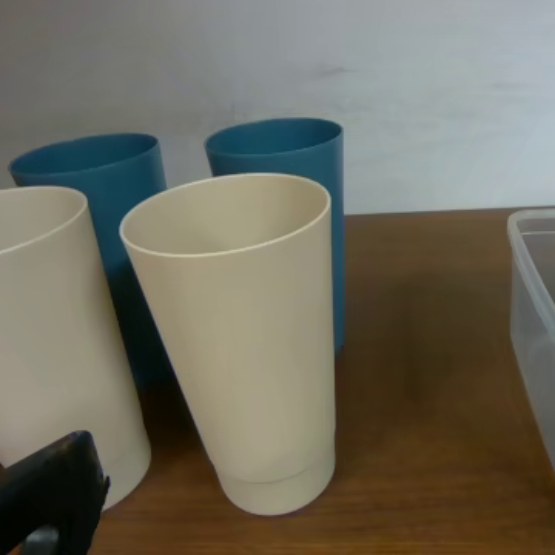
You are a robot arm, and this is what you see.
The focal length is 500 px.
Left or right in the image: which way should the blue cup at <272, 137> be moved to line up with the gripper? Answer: Right.
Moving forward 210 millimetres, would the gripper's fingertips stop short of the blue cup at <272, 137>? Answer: Yes.
